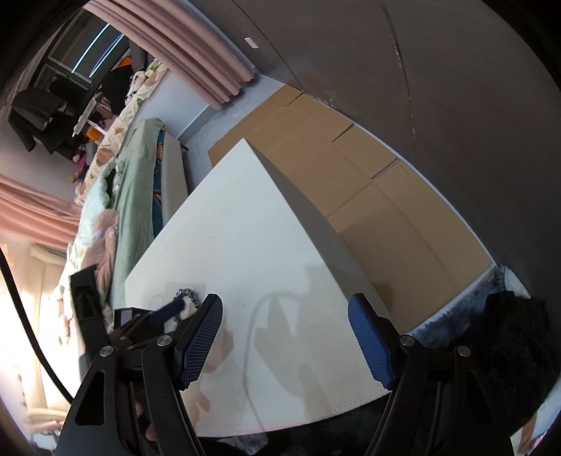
Work out how far pixel (x=209, y=156) is from pixel (x=196, y=178). (Unit: centimetres)
16.3 centimeters

the camera and pixel (x=178, y=133) more than 220 centimeters apart? True or false?
False.

Under 75 centimeters from the camera, pixel (x=196, y=178)? True or false?
False.

I need to know: is pixel (x=268, y=281) over 40 centimeters from the camera? True or false?
False.

What's the range from the camera to pixel (x=447, y=283) (centimetres)?
About 43.9 centimeters from the camera.

Is pixel (x=299, y=414) out past 7.1 centimeters from the camera? True or false?
True.

Depth estimate for pixel (x=209, y=156), please. (Unit: centimetres)
Maybe 124.4 centimeters.

How far off is pixel (x=370, y=280) from whoever took this picture (centimetres)?
Approximately 55.7 centimeters.

